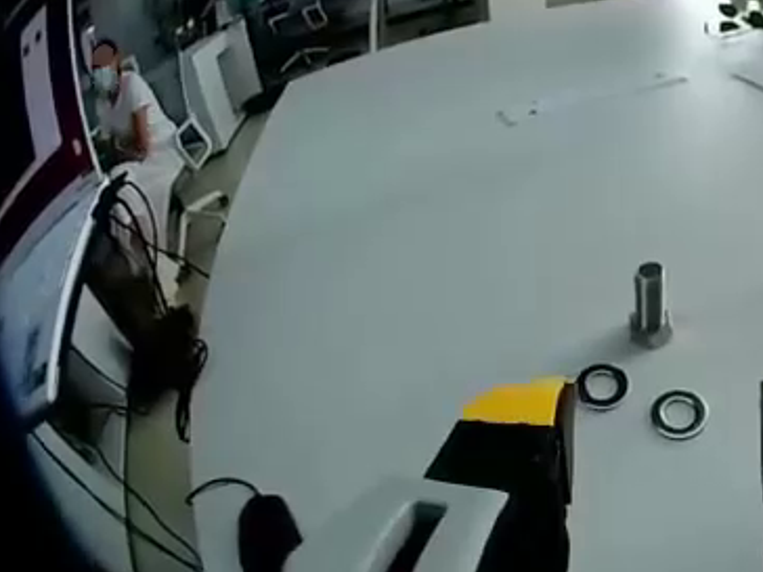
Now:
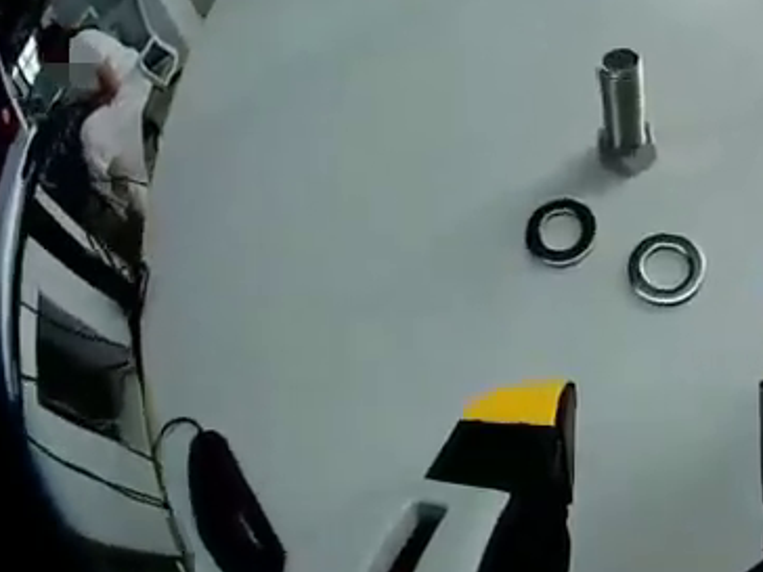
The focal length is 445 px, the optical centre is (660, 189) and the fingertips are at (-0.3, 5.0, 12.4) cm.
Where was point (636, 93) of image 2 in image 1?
[659, 291]
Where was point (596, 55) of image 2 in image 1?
[632, 266]
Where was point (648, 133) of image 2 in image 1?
[667, 317]
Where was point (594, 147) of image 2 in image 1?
[626, 325]
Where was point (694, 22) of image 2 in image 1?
[702, 224]
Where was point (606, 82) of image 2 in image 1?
[639, 285]
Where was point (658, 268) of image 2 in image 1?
[673, 413]
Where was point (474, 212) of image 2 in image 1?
[516, 362]
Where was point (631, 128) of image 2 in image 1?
[655, 316]
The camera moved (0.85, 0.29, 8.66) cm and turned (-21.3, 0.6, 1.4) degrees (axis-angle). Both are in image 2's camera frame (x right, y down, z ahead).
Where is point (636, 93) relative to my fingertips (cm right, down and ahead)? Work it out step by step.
Same point in image 1: (659, 291)
Lens distortion: too large to triangulate
Depth by eye ≈ 20.1 cm
Right of the camera = (x − centre x) × depth / focal length = (636 − 660) × 20.1 / 445 = -1.1 cm
Down from the camera = (y − centre y) × depth / focal length = (93 − 189) × 20.1 / 445 = -4.3 cm
Offset = (right, down, depth) − fingertips = (-1.1, -4.3, 20.1) − (-0.3, 5.0, 12.4) = (-0.8, -9.3, 7.7) cm
Between the fingers? no
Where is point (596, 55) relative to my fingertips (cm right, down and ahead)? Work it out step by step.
Same point in image 1: (632, 266)
Lens distortion: too large to triangulate
Depth by eye ≈ 28.9 cm
Right of the camera ≈ -4.4 cm
Down from the camera ≈ -9.0 cm
Offset = (right, down, depth) − fingertips = (-4.4, -9.0, 28.9) − (-0.3, 5.0, 12.4) = (-4.1, -14.0, 16.5) cm
Between the fingers? no
